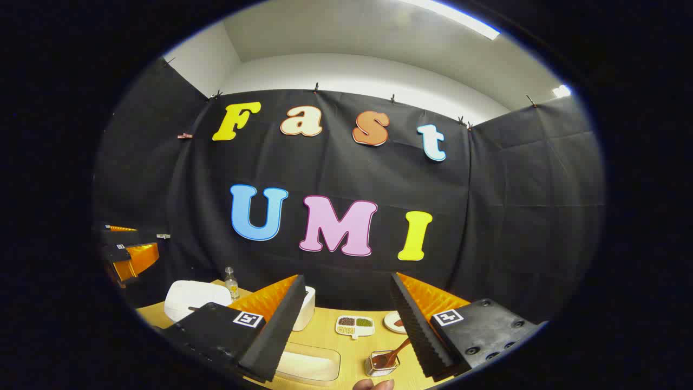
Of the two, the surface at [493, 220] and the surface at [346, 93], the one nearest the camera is the surface at [493, 220].
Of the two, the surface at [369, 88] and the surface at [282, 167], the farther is the surface at [369, 88].
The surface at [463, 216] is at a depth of 90.5 centimeters.
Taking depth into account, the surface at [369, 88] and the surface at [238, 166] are 107.6 centimeters apart.
